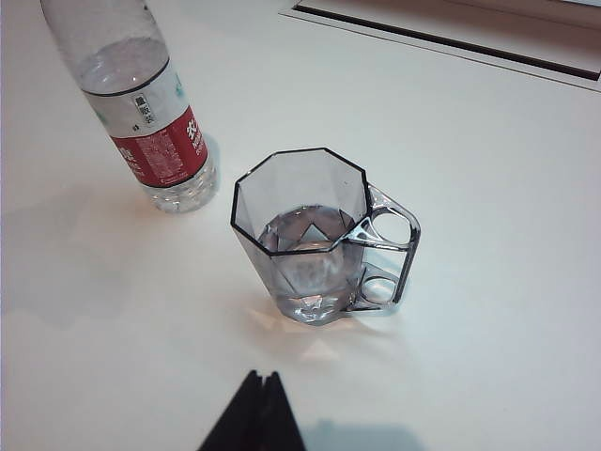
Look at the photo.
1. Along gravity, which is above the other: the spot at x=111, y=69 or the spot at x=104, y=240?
the spot at x=111, y=69
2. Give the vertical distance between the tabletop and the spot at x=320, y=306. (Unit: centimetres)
2.8 cm
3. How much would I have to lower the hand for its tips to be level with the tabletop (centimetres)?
18.5 cm
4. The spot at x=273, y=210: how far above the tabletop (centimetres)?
6.6 cm
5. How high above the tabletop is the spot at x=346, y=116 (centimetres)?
0.0 cm
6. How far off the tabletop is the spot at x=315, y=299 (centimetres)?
3.8 cm
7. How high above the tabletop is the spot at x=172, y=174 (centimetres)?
5.0 cm
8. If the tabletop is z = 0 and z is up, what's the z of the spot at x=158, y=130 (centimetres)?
9.4 cm
